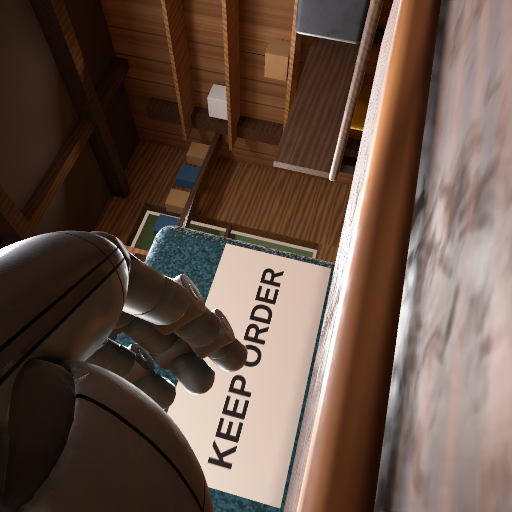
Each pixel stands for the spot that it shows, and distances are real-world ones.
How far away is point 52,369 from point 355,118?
3.570 metres

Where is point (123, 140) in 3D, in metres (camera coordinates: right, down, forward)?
(-1.347, -1.174, 4.805)

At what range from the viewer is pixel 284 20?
353.2 centimetres

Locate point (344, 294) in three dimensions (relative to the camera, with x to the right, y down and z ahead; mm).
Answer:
(53, 23, 281)

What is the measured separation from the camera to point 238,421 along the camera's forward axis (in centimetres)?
94.8

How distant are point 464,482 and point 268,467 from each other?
2.729 ft

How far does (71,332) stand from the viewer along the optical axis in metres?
0.098

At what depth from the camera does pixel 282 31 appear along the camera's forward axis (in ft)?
11.856

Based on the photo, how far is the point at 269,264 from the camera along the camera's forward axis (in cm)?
112.4

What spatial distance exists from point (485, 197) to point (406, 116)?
0.169m

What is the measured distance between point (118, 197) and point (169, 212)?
0.538 m

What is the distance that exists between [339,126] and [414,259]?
2907mm

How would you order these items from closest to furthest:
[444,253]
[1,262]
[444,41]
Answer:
[1,262] < [444,253] < [444,41]

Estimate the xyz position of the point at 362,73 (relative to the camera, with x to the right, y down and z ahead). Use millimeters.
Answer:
(485, -831, 2152)

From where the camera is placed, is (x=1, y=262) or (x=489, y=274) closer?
(x=1, y=262)

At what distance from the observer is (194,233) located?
4.260 feet

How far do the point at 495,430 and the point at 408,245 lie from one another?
6.75 inches

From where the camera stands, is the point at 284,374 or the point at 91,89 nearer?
the point at 284,374

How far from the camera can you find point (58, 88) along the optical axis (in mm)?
3535

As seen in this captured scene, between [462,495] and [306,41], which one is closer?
[462,495]

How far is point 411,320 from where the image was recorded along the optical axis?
0.264 metres

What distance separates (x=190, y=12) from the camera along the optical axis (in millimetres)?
3681

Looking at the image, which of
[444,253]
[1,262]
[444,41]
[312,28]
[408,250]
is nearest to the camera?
[1,262]
